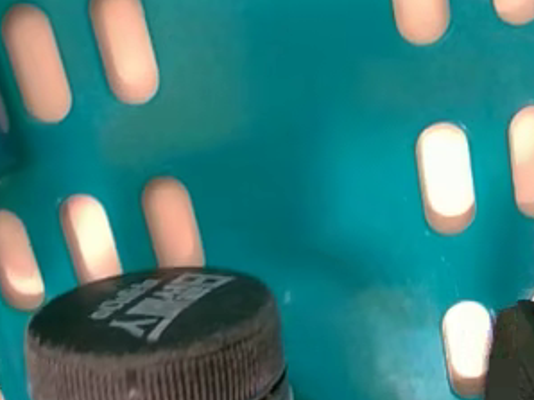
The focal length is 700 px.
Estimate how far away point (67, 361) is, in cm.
10.1
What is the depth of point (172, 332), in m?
0.102
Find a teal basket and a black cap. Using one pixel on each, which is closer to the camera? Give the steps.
Teal basket: at (294, 103), depth ≈ 13.5 cm
Black cap: at (167, 357), depth ≈ 9.7 cm
Depths: 9.7 < 13.5
Closer: black cap
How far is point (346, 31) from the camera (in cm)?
13.1
